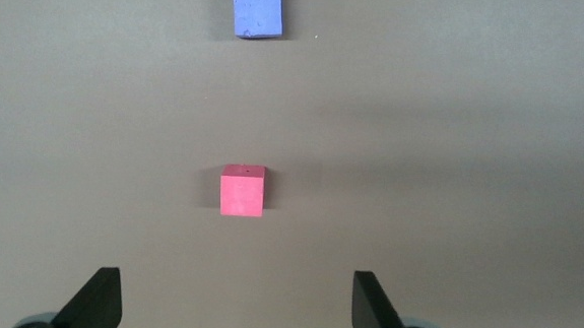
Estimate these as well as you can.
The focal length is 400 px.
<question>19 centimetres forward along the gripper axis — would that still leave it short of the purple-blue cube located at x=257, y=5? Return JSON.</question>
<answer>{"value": true}</answer>
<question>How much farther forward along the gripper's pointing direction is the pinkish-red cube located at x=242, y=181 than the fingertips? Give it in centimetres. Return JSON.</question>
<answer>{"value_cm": 39.1}</answer>
